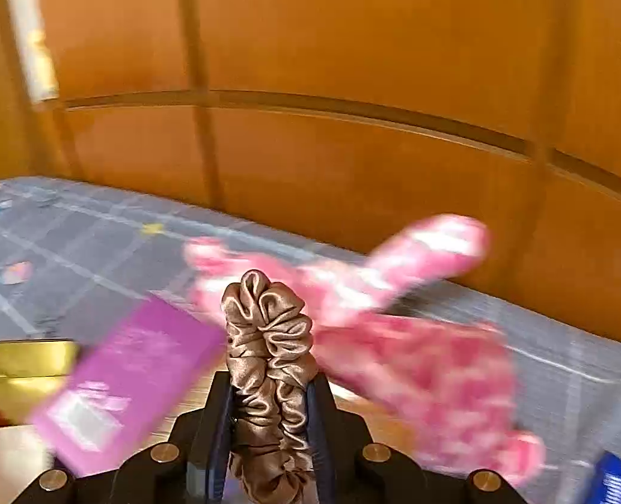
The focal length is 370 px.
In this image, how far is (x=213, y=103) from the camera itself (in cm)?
42.2

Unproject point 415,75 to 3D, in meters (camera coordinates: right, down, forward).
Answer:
(0.099, -0.162, 0.302)

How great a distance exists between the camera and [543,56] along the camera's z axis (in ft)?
0.766

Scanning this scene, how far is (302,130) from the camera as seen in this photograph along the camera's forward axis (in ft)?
1.282

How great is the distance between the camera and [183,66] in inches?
15.78

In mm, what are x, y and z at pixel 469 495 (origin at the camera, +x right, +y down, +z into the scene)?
(33, 47, 57)

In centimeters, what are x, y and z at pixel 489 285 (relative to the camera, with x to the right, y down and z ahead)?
(20.8, 3.5, 39.0)

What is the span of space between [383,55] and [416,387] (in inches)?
11.08

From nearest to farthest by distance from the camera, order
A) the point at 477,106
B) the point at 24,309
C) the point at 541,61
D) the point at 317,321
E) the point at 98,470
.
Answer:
1. the point at 98,470
2. the point at 317,321
3. the point at 541,61
4. the point at 477,106
5. the point at 24,309

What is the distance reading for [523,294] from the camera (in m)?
0.373

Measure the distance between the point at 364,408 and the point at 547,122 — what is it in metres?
0.286

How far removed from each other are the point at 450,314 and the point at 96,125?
0.613 m

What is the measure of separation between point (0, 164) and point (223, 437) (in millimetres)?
2103

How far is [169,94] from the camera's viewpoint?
0.439 metres

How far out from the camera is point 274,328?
114 millimetres

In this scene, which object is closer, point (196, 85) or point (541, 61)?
point (541, 61)

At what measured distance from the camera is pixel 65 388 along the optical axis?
161 millimetres

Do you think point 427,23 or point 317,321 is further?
point 427,23

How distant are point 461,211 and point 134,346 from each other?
1.064ft

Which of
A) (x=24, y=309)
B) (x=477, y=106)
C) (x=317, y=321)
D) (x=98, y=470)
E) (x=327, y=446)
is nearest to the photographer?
(x=327, y=446)

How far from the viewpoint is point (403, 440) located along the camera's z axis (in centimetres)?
15.4

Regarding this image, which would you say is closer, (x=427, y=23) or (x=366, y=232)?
(x=427, y=23)

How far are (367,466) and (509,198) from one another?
1.099ft
